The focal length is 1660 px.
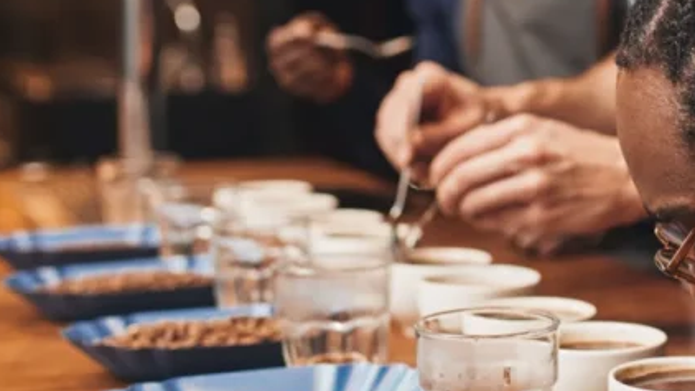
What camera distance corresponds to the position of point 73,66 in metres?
9.36

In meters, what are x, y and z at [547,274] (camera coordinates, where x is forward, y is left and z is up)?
(2.24, -0.27, -0.11)

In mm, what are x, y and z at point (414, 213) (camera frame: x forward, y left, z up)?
(2425, -97, -26)

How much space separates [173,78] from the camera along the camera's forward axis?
20.6 ft

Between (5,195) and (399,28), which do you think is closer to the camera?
(5,195)

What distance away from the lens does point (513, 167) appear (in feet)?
6.56

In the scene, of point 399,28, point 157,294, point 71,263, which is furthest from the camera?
point 399,28

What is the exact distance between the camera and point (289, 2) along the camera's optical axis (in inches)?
266

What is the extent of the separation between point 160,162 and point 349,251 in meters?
1.83

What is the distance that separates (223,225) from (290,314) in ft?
1.55

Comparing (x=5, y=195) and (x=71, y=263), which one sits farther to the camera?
(x=5, y=195)

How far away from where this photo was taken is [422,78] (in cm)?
234

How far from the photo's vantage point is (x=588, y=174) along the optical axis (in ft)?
6.59

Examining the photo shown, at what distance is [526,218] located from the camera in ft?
6.64

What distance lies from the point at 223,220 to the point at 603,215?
47 centimetres

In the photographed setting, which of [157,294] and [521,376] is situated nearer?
[521,376]

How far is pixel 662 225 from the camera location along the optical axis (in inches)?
49.9

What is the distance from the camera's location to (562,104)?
2.39 metres

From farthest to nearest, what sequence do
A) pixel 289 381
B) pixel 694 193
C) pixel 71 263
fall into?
pixel 71 263 > pixel 289 381 > pixel 694 193

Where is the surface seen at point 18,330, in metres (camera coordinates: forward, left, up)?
(2.09, 0.40, -0.16)

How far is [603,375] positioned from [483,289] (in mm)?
363

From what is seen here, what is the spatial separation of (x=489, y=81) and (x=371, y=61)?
1.93 meters

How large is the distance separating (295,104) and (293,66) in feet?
11.5
